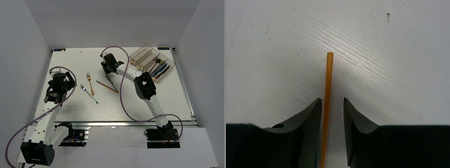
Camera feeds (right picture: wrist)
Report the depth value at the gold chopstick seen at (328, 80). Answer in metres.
About 0.162m from the camera.
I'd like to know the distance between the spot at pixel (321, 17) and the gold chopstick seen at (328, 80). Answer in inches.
~2.9in
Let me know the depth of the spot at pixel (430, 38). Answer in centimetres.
Around 15.9cm.
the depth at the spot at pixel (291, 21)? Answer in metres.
That's 0.155m.
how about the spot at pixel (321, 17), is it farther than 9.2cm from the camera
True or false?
true
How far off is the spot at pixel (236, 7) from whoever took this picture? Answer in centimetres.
The spot at pixel (236, 7) sits about 15.2cm away.
